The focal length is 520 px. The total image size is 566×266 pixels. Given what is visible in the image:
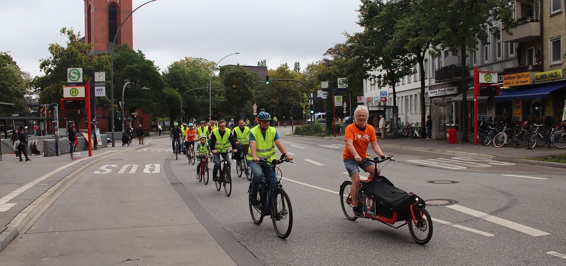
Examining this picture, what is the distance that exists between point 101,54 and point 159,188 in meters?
64.8

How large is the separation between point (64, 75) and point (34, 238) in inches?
1945

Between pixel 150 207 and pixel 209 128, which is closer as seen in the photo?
pixel 150 207

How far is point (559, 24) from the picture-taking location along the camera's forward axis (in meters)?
26.9

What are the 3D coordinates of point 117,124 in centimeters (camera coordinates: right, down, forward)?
(-2160, -117, 6750)

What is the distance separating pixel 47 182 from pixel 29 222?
17.9 feet

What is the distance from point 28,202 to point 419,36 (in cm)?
2252

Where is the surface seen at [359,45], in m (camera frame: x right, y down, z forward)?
(5.38, -6.19, 36.34)

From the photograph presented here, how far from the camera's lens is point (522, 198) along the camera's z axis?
9.43 metres

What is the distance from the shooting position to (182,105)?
78688 millimetres

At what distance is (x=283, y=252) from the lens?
6.18 metres

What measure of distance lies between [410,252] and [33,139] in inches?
1140

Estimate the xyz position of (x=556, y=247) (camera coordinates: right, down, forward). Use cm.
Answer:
(312, 130, 589)

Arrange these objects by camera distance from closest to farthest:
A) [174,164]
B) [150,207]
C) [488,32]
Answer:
[150,207] < [174,164] < [488,32]

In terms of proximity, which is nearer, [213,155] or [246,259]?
[246,259]

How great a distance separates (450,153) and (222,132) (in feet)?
45.9

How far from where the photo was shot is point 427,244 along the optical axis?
6289 mm

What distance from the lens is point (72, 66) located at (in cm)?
5266

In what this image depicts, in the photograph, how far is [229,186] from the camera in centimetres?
1127

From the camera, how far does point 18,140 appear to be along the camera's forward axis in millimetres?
24125

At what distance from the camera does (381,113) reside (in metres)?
39.4

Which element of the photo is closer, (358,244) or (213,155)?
(358,244)

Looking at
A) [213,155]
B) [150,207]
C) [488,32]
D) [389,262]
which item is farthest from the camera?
[488,32]
